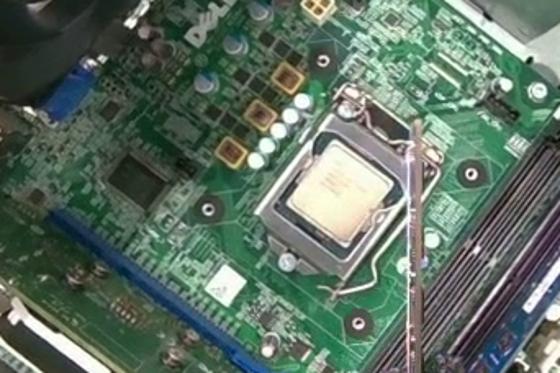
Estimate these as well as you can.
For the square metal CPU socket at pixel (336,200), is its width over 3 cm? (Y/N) Y
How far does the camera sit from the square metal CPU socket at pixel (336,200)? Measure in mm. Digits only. 256
